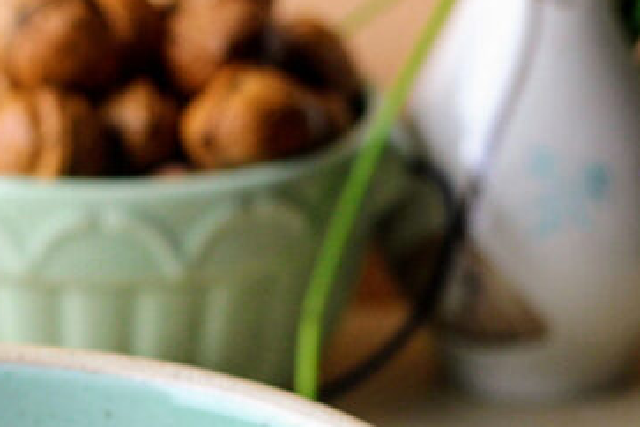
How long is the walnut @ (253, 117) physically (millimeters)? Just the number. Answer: 35
